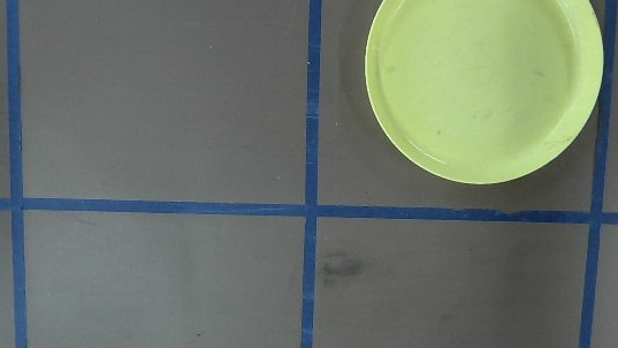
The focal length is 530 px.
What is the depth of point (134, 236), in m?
0.444
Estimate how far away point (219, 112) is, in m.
0.432
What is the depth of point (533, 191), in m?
0.439
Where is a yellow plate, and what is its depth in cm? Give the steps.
Location: (483, 60)
Edge pixels: (365, 62), (603, 62)
Size in the image = 603 − 365 = 238 px
True size ≈ 18.4 cm
Distance = focal length × true size / size in the image = 530 × 18.4 / 238 = 41.0 cm
